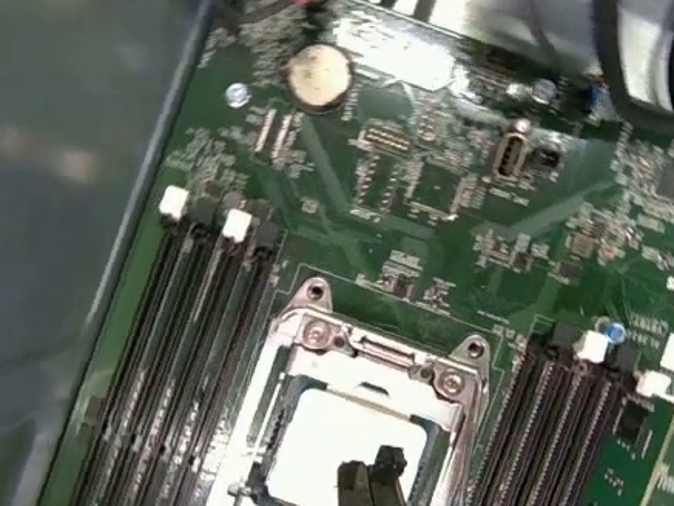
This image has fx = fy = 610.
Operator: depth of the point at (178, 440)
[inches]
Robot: Approximately 8.0 inches.
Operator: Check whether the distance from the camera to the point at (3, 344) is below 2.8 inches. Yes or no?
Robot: No.
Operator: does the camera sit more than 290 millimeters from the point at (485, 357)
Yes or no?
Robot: No.
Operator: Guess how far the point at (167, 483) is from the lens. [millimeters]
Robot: Approximately 204 millimeters.
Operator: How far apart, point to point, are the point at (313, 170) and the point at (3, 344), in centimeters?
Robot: Approximately 10.6 centimeters.
